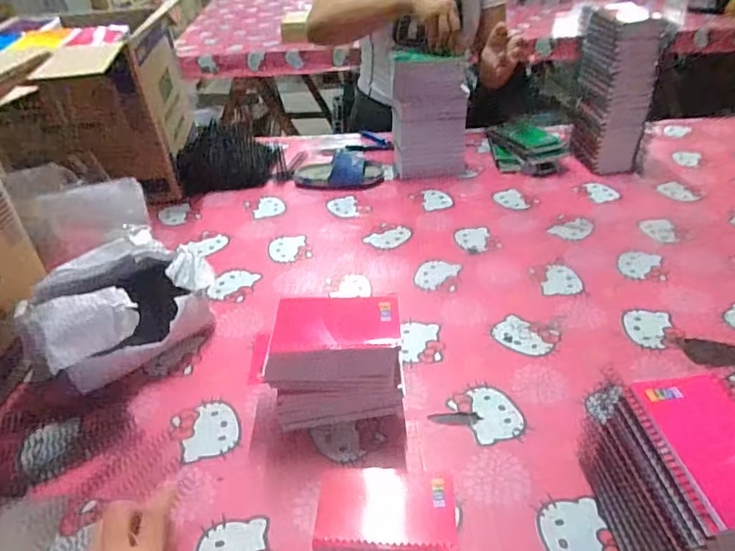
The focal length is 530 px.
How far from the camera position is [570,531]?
0.50 meters

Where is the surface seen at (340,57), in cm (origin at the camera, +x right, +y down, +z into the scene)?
(-10.7, -86.7, 211.6)

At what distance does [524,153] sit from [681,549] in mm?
844

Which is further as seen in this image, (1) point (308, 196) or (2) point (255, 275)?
(1) point (308, 196)

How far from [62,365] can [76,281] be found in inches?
4.57

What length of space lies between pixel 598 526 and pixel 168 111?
3.322ft

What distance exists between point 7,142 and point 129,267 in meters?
0.49

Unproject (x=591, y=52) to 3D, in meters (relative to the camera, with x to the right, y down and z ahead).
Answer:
(0.446, -0.444, 1.048)

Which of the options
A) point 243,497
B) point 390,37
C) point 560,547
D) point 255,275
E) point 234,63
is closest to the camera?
point 560,547

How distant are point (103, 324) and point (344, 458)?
0.998 feet

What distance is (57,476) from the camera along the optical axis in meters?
0.57

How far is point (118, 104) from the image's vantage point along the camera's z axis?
3.132 feet

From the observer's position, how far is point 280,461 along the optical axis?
571 mm

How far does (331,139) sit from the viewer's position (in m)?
1.34

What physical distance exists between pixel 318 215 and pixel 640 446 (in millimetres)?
694

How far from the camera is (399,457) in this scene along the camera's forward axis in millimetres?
565

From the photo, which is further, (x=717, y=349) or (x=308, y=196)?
(x=308, y=196)

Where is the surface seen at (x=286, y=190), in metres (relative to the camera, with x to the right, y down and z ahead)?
(-0.165, -0.172, 1.087)

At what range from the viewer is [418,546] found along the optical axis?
48.8cm

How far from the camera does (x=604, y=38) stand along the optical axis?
1000 millimetres

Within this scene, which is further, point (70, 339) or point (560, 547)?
point (70, 339)

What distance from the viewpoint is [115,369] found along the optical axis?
0.64 meters

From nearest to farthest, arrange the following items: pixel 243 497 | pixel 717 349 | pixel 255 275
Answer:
pixel 243 497 → pixel 717 349 → pixel 255 275
